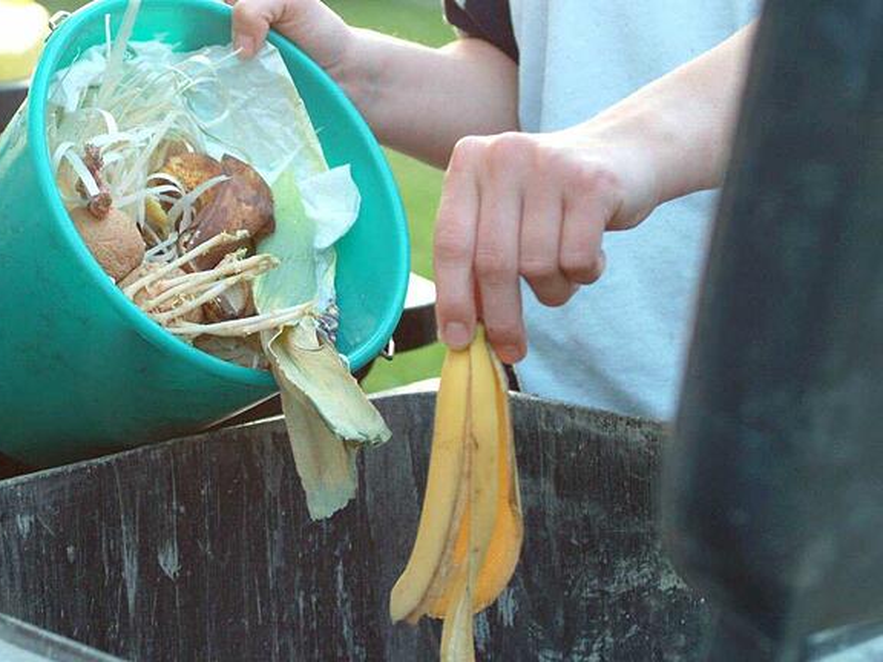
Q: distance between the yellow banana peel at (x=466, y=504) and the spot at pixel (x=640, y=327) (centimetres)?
Approx. 48.6 cm

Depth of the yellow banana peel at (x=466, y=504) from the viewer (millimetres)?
Approx. 1237 mm

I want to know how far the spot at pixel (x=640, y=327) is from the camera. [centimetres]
Approx. 169.3 cm

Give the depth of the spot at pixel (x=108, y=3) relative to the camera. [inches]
Approx. 57.1 in

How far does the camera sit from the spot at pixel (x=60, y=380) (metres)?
Approx. 1.383 m

